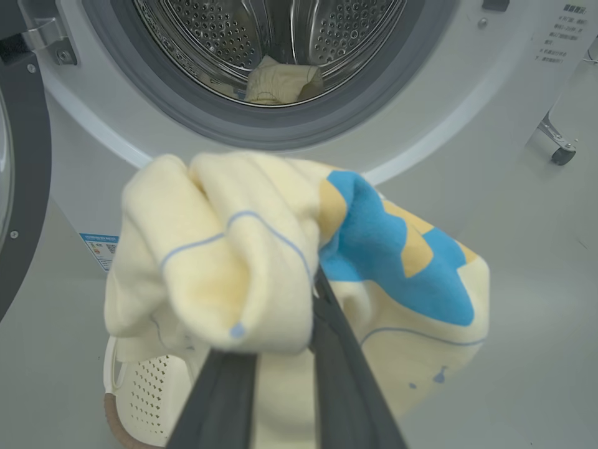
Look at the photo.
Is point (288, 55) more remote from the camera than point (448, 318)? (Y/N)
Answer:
Y.
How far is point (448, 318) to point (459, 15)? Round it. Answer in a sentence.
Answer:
The distance separating point (448, 318) and point (459, 15) is roughly 0.27 metres.
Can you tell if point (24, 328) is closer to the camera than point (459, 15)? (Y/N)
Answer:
N.
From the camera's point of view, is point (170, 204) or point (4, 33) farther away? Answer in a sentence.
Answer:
Of point (4, 33) and point (170, 204), the more remote from the camera is point (4, 33).
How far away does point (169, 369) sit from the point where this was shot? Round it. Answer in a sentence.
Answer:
The range from the camera to point (169, 369) is 0.45 metres.
